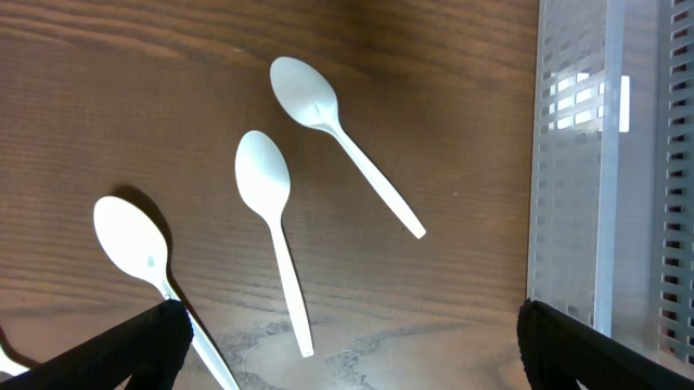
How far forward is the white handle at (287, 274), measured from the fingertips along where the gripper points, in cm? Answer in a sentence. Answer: Moving straight along its axis, the tool tip reaches the level of the white handle at (287, 274) after 13.5 cm.
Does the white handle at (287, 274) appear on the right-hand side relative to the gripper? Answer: No.
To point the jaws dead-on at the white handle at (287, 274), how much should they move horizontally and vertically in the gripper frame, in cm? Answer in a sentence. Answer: The sideways and vertical offset from the gripper's axis to the white handle at (287, 274) is 4.5 cm left and 9.3 cm down.
